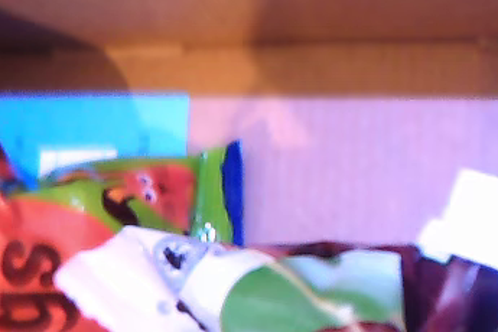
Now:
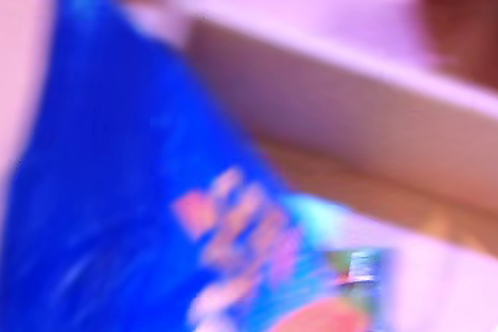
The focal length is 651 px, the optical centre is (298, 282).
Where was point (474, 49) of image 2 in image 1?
out of view
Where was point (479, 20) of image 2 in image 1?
out of view
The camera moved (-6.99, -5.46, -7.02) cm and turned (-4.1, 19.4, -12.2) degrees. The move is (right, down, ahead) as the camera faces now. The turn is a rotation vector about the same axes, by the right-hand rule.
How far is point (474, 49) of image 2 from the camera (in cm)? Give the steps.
Match in image 1: out of view, so can't triangulate
Depth ≈ 24.8 cm
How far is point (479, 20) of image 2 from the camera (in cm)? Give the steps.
Match in image 1: out of view, so can't triangulate
Depth ≈ 24.9 cm
